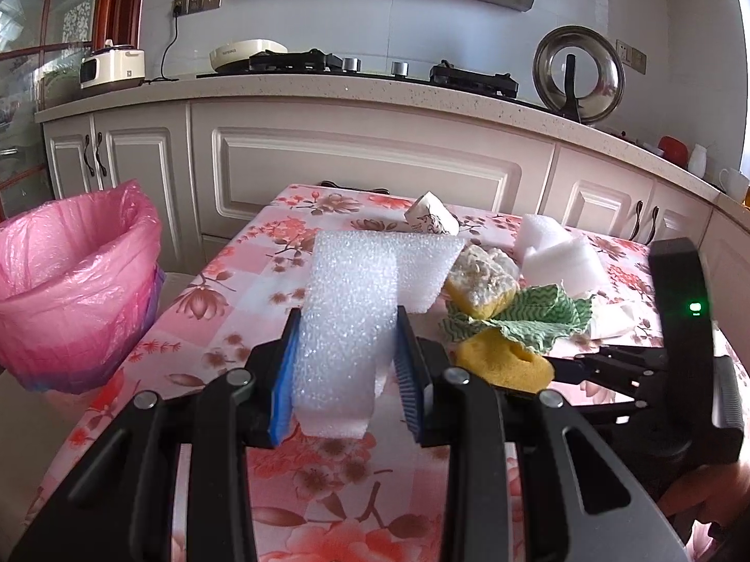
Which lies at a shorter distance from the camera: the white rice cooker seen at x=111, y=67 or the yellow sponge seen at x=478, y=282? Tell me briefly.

The yellow sponge is closer to the camera.

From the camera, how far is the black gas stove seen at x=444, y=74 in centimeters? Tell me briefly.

Estimated at 64.5 cm.

